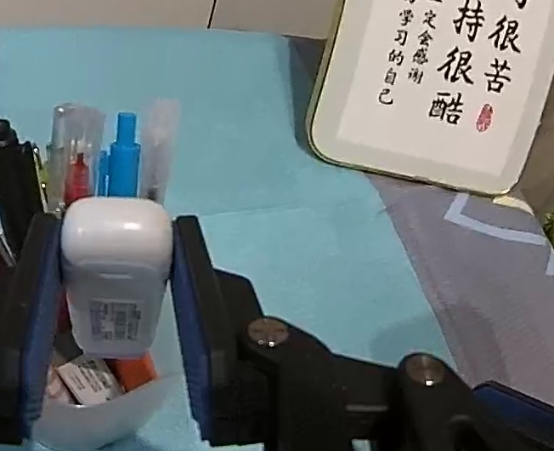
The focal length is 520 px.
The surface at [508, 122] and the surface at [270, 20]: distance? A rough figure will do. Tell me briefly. I'd say 400 mm.
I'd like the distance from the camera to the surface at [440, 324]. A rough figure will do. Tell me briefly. Close to 317 mm.
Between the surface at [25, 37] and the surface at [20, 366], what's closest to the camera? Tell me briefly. Closer: the surface at [20, 366]
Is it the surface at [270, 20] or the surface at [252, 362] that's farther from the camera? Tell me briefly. The more distant is the surface at [270, 20].
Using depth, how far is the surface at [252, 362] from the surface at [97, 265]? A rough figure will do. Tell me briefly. 41 mm
